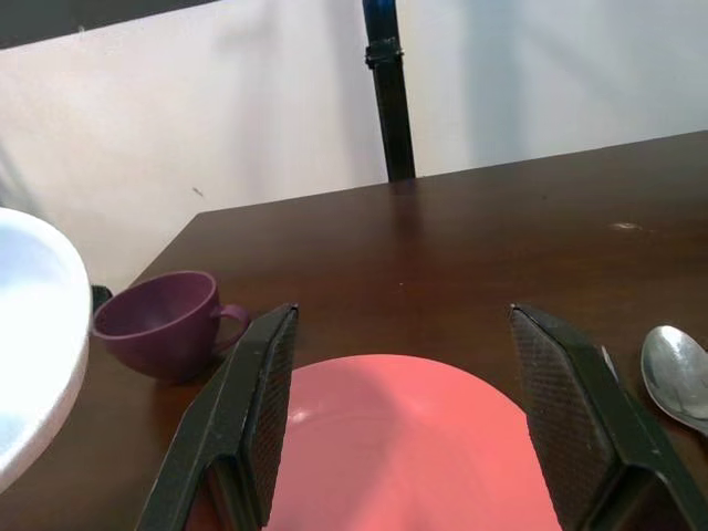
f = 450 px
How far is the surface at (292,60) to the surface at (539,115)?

47.5 cm

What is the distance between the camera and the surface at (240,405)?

Maybe 7.1 cm.

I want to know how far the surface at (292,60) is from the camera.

82.6 cm.

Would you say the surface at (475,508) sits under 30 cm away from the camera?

yes

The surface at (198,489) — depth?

Somewhere near 6.3 cm.

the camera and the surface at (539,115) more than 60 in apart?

no

